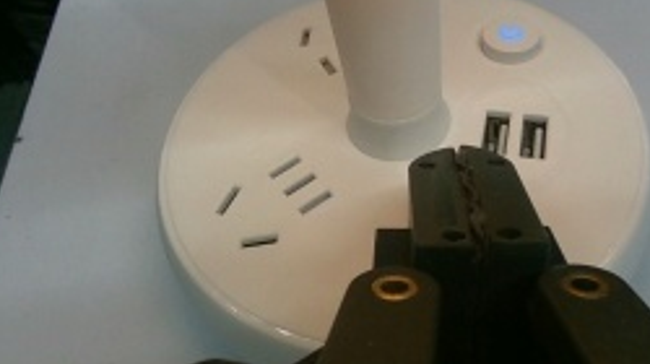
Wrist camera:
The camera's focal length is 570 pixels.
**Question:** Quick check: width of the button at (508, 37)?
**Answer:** About 0.015 m, judging by the image.

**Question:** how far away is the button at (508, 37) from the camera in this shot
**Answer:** The camera is 0.150 m from the button at (508, 37).

